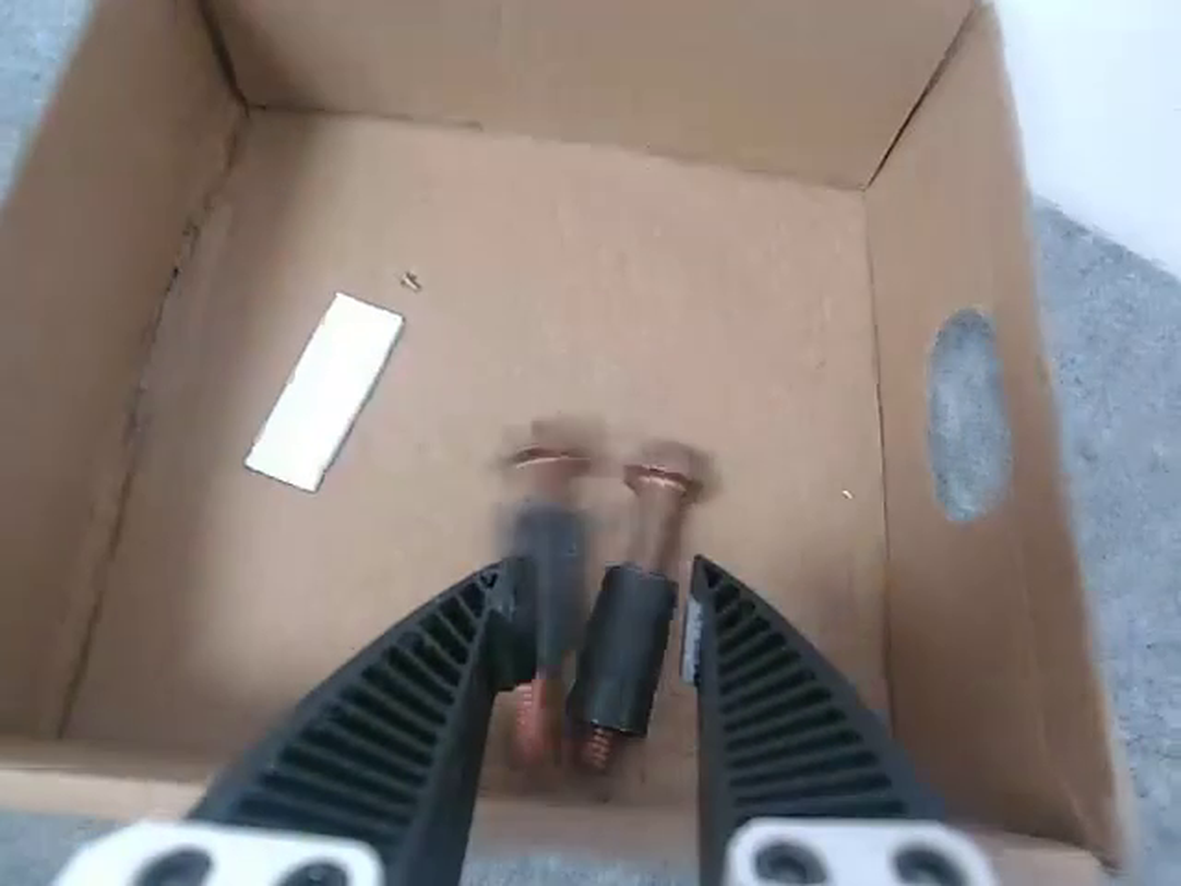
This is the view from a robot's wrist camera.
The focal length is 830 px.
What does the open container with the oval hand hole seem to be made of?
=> Brown cardboard
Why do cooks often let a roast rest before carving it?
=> Resting lets the juices settle back through the meat, so less runs out when it is cut.
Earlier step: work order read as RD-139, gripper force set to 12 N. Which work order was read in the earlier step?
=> The work order read earlier was RD-139.
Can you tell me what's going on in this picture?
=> A black two-fingered gripper reaches into an open brown box holding two copper-coloured rods with black sleeves and a flat white rectangular piece.
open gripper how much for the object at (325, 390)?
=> About 0.021 m
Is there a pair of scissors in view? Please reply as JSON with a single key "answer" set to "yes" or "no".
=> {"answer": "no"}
